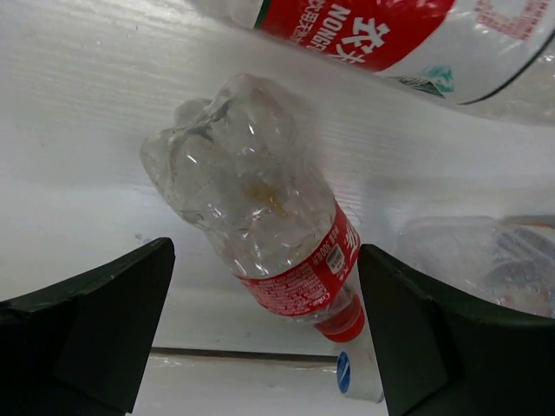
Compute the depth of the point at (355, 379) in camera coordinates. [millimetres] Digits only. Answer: 210
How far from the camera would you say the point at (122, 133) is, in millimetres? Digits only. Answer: 163
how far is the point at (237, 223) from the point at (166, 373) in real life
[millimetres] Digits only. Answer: 149
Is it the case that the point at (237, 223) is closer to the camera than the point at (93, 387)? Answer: no
